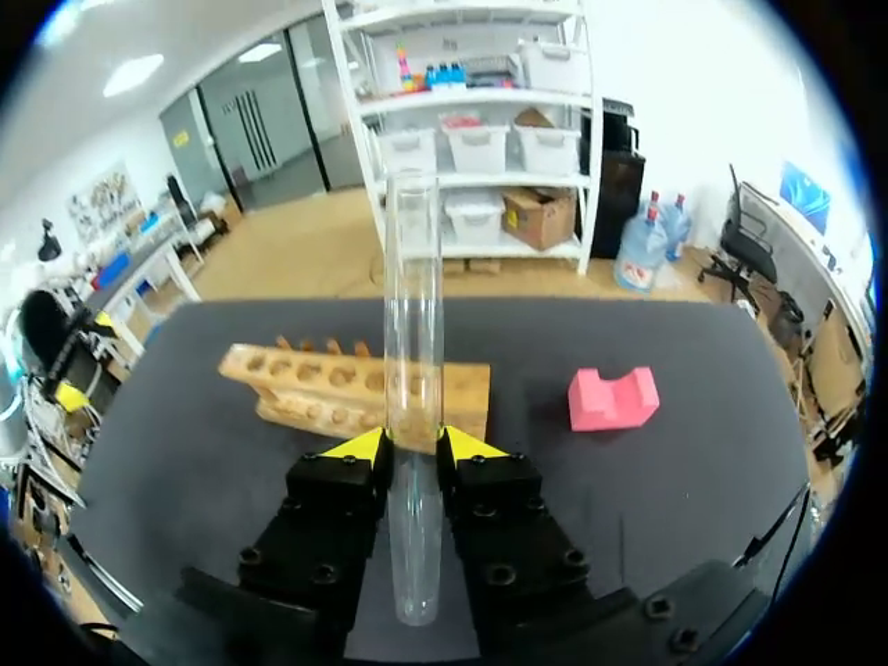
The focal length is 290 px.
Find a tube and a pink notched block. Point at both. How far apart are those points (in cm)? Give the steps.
Tube: pixel (414, 333), depth ~ 9.9 cm
Pink notched block: pixel (618, 403), depth ~ 21.8 cm
Gap across the image ~ 19.1 cm
Depth gap = 21.8 - 9.9 = 11.9 cm
Distance = sqrt(gap across the image**2 + depth gap**2) = sqrt(19.1**2 + 11.9**2) = 22.5 cm
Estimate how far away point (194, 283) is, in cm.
222.9
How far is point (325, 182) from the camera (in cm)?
304.7
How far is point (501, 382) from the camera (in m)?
0.28
